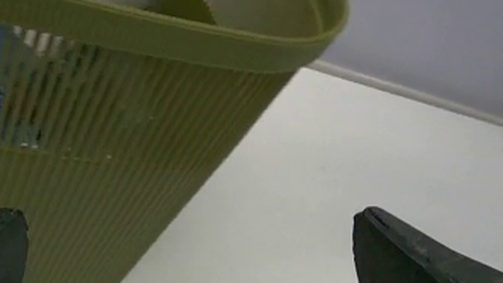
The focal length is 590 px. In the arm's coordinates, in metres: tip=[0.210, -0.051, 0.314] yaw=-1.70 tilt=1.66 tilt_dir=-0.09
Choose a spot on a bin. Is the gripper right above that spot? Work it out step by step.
Bin: at (110, 124)
Spot straight below the gripper: below the image
Error right in the image ≈ -0.010 m
Error up in the image ≈ 0.116 m
Image right, in the arm's axes = (cos(yaw), sin(yaw)) = (cos(-1.70), sin(-1.70)) = (-0.129, -0.992)
Image up, in the arm's axes = (-sin(yaw), cos(yaw)) = (0.992, -0.129)
Move = error right * image right + error up * image up = -0.010 * (-0.129, -0.992) + 0.116 * (0.992, -0.129) = (0.116, -0.005) m
Target = tip + move = (0.210, -0.051) + (0.116, -0.005) = (0.326, -0.056) m
Length of the move = sqrt(0.116^2 + (-0.005)^2) = 0.116 m
Lined up (within 0.02 m)? 0.116 >= 0.02, so no
